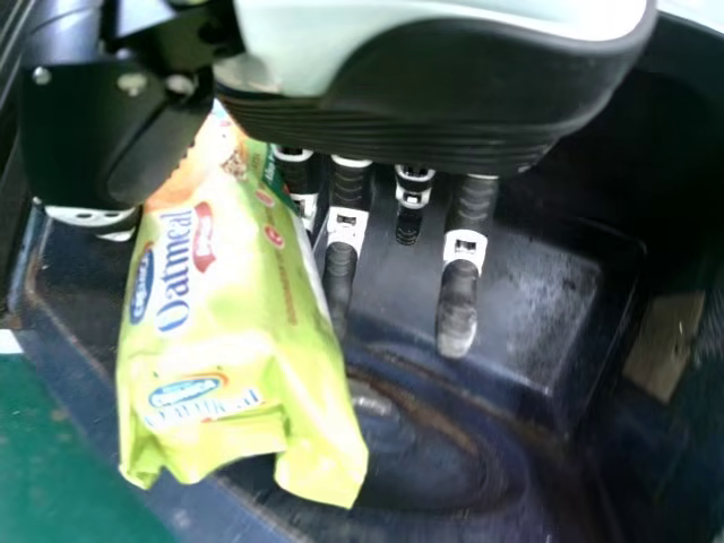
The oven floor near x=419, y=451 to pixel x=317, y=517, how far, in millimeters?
Estimated: 102 mm.
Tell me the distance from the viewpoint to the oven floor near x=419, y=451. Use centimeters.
That's 20.7 cm.
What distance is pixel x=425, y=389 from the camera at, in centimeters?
It's 32.1 cm away.
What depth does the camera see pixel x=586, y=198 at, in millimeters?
About 289 mm.
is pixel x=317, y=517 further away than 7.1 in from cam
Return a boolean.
False
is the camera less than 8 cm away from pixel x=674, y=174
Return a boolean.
False
